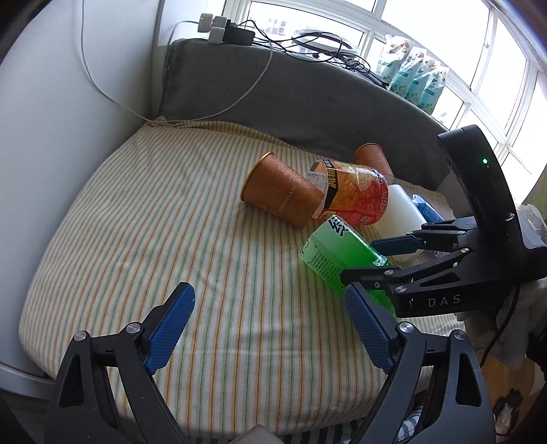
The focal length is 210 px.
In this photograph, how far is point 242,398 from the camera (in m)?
0.124

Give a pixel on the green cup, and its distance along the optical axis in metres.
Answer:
[337, 253], 0.181 metres

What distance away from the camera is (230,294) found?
185mm

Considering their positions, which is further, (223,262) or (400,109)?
(400,109)

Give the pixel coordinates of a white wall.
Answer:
(51, 102)

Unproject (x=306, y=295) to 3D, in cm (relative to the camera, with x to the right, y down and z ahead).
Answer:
(3.7, 6.8, 20.0)

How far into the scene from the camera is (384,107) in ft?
1.217

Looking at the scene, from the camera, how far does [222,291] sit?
7.28 inches

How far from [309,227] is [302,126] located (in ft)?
0.879

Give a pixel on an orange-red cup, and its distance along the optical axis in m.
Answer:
(356, 198), 0.235 m

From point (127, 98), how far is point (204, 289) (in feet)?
1.359

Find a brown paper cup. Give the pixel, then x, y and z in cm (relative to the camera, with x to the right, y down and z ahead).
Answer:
(280,195), at (1.2, -3.5, 22.8)

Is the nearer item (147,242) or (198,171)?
(147,242)

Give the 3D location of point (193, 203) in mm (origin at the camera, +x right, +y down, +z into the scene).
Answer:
(-95, -30, 250)

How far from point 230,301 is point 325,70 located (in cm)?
43.9

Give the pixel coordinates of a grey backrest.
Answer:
(308,99)

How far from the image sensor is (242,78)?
34.7 centimetres

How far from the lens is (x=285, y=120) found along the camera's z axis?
1.346 ft

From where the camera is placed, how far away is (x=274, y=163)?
231mm

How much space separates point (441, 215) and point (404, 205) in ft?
0.965

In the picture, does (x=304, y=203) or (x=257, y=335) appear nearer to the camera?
(x=257, y=335)

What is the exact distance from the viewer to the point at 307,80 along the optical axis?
0.346 m
